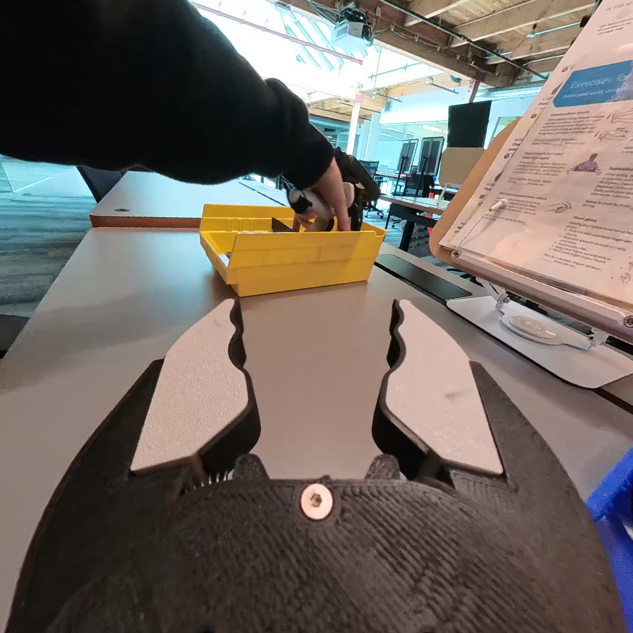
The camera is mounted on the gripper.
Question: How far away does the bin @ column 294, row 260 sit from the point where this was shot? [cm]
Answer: About 42.1 cm

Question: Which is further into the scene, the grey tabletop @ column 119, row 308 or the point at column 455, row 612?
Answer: The grey tabletop @ column 119, row 308

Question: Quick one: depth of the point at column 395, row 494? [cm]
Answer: About 5.1 cm

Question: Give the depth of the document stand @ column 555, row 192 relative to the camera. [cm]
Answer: About 33.2 cm

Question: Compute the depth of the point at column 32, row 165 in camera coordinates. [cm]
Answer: About 442.7 cm

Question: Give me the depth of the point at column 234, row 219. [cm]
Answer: About 53.2 cm

